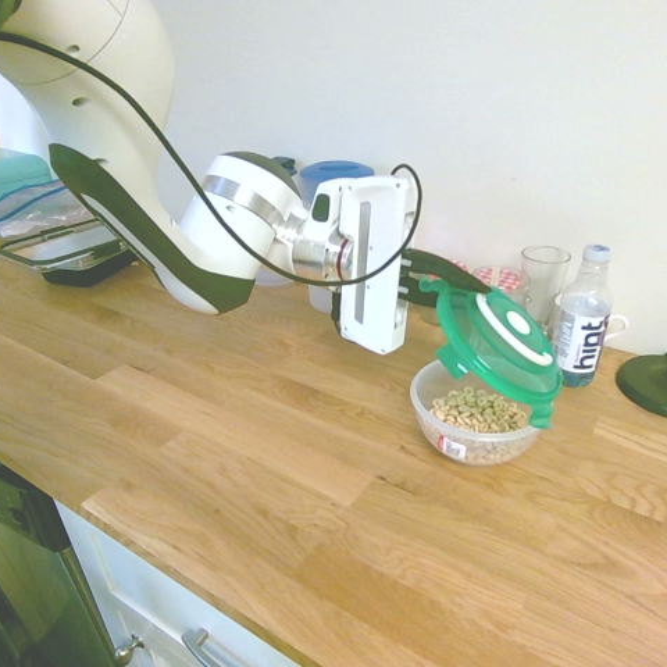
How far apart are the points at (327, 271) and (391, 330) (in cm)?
9.8
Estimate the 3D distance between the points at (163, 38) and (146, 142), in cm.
7.3
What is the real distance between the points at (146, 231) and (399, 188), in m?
0.244
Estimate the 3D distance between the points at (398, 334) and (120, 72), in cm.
38.2
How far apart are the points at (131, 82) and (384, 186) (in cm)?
25.5
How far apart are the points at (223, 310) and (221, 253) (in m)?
0.063
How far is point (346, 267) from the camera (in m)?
0.614
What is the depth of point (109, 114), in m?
0.376
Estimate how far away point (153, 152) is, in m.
0.421
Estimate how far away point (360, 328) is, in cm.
63.9
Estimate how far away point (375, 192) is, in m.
0.565
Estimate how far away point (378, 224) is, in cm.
57.7
